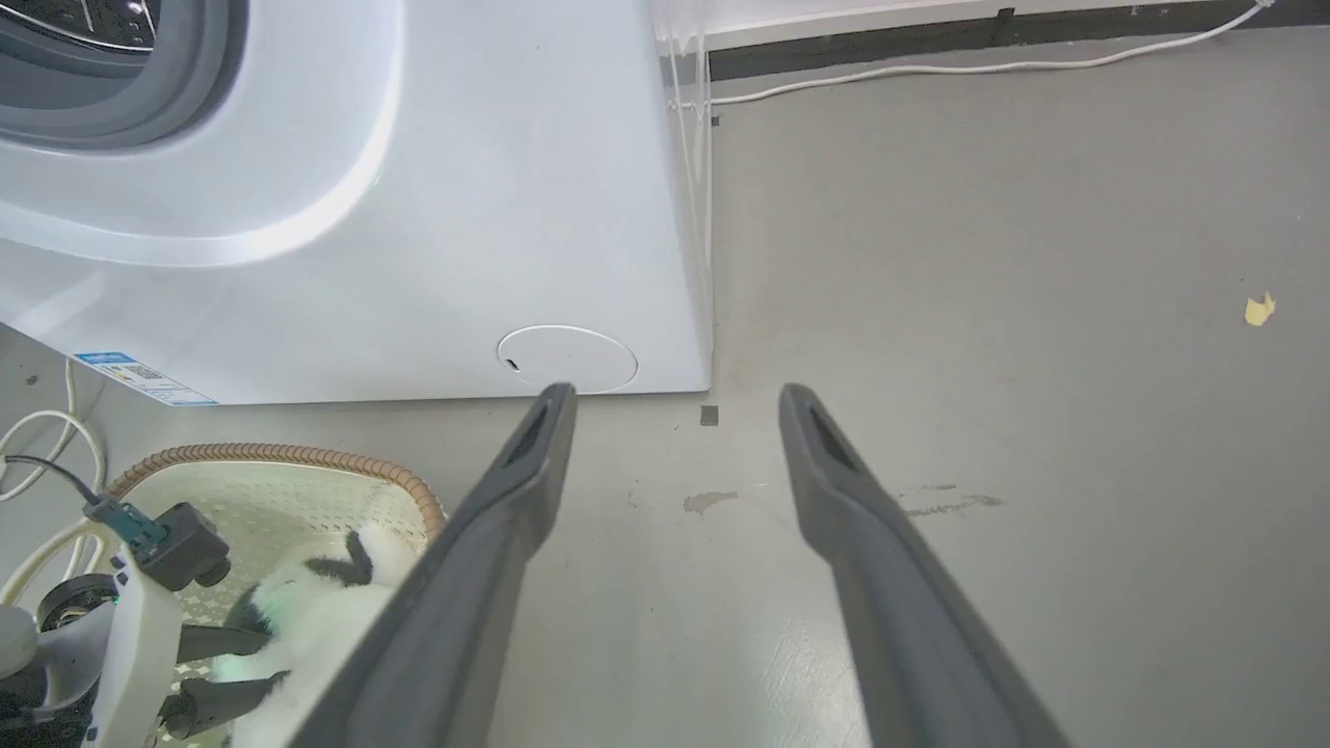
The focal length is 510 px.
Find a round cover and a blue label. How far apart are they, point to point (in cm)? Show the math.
Round cover: at (566, 359), depth ≈ 40.9 cm
Blue label: at (141, 377), depth ≈ 48.6 cm
Difference across the image ≈ 44.5 cm
Depth difference = 48.6 − 40.9 = 7.7 cm
Straight-line distance = √(difference across the image² + depth difference²) = √(44.5² + 7.7²) = 45.2 cm
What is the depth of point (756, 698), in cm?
35.7
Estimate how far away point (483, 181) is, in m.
0.256
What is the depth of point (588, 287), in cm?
32.8
